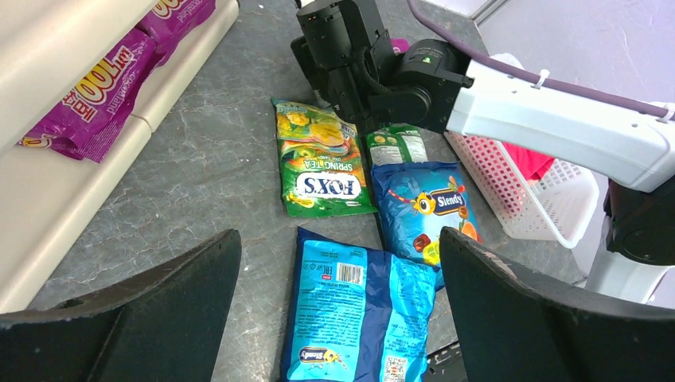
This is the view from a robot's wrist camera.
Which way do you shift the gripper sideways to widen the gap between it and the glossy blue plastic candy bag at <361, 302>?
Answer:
Left.
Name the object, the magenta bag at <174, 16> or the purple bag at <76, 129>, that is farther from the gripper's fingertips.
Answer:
The magenta bag.
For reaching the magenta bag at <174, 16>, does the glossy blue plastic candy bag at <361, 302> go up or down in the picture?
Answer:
Up.
